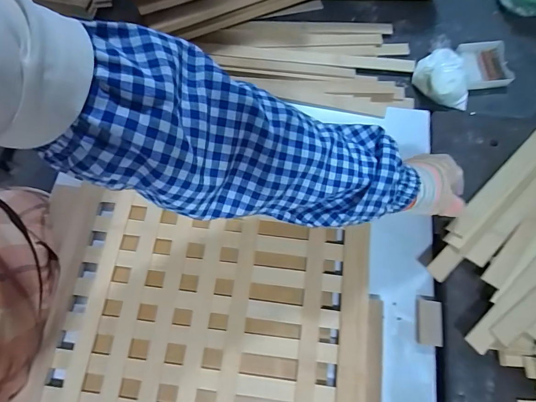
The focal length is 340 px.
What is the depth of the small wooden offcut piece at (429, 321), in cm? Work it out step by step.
Edges: (429, 299), (429, 345)
Actual size ≈ 5.6 cm
Apparent size = 345 - 299 = 46 px
Depth = focal length · actual size / apparent size = 340 · 5.6 / 46 = 41.4 cm
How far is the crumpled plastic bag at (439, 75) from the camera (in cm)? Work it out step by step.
Edges: (443, 47), (443, 106)
Actual size ≈ 9.1 cm
Apparent size = 106 - 47 = 59 px
Depth = focal length · actual size / apparent size = 340 · 9.1 / 59 = 52.4 cm
